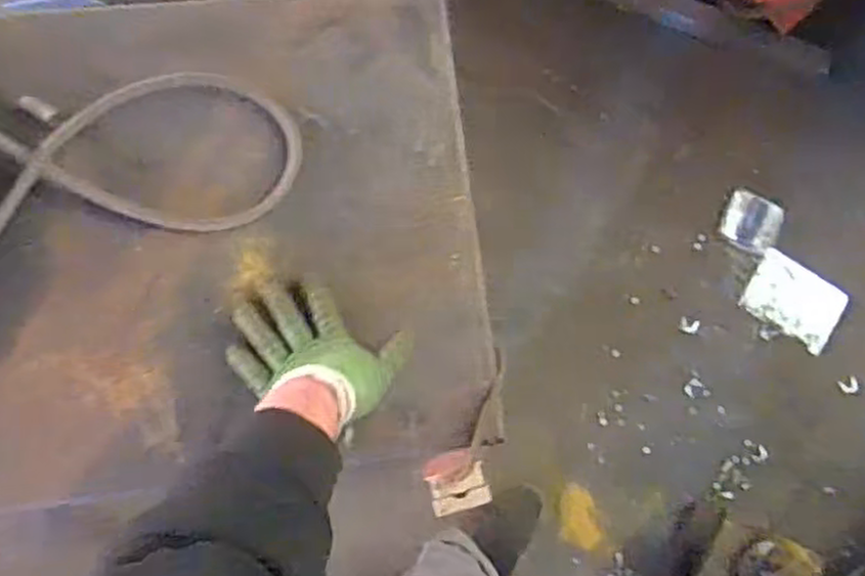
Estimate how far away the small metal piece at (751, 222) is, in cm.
156.8
